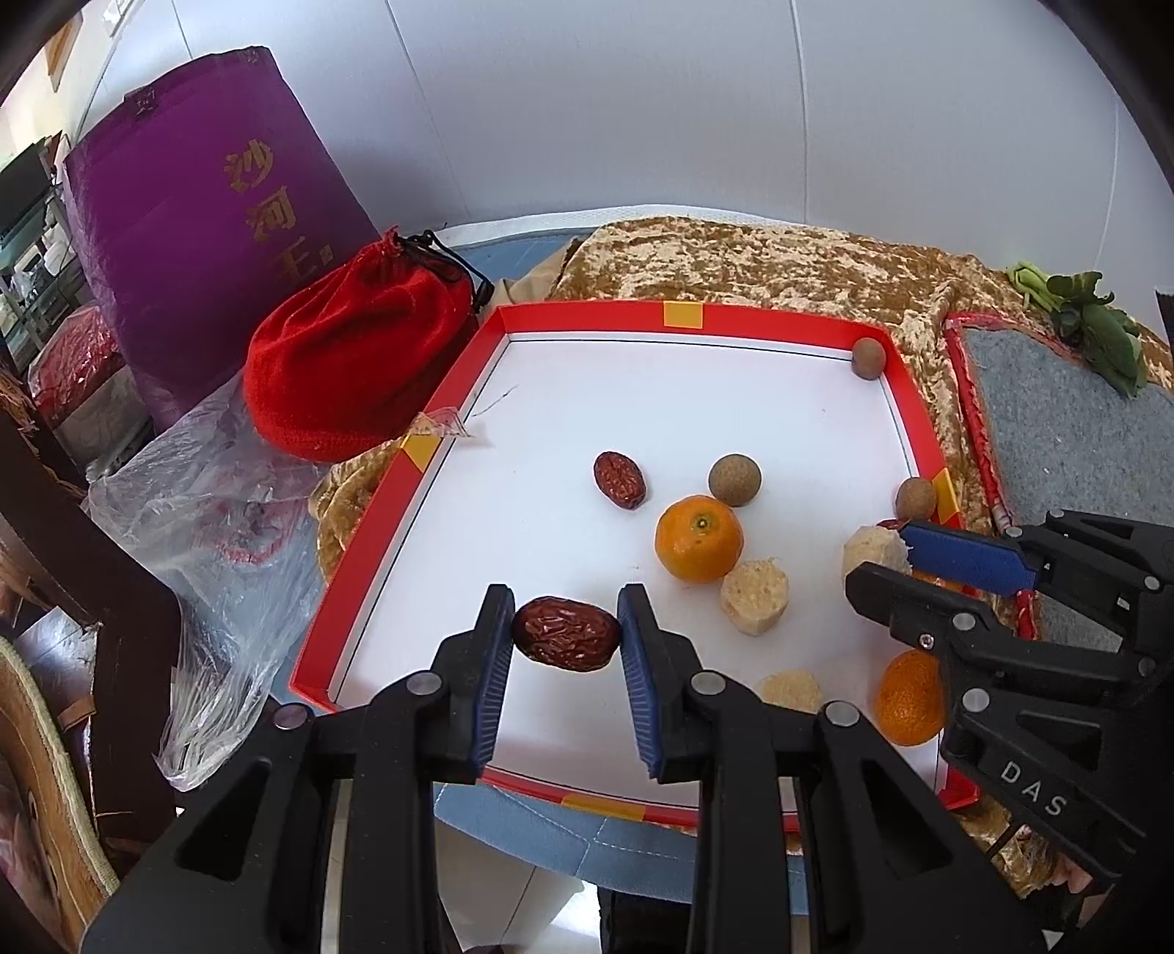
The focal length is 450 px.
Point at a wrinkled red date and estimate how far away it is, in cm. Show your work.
Pixel: (563, 633)
Edge pixels: (558, 668), (573, 600)
Size in the image = sqrt((573 - 558)^2 + (668 - 600)^2) = 70 px
Physical size: about 1.8 cm
Depth = focal length * physical size / size in the image = 450 * 1.8 / 70 = 11.6 cm
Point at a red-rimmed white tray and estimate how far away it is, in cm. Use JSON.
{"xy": [587, 319], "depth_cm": 28.5}
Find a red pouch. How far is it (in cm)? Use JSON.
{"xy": [350, 358], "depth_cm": 22.8}
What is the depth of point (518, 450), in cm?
23.9
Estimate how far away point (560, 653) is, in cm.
10.8
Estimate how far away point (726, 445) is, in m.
0.217
